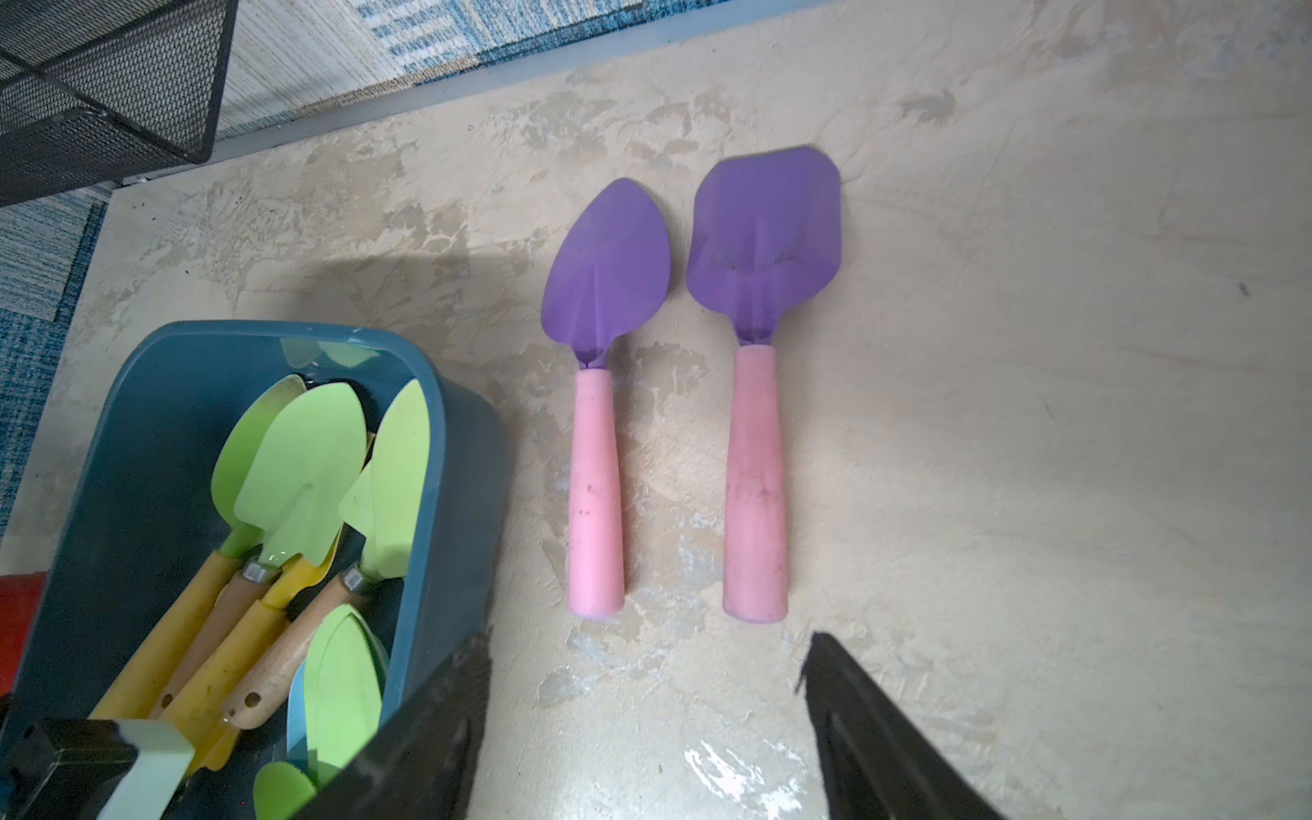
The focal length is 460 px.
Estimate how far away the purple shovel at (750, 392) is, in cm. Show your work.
True size ≈ 19.7 cm
Edge pixels: (727, 612), (776, 152)
Apparent size = √((776 − 727)² + (612 − 152)²) = 463 px
Depth = focal length × true size / apparent size = 460 × 19.7 / 463 = 19.6 cm
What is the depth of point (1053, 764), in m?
0.156
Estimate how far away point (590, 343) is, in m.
0.216
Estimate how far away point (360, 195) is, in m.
0.337
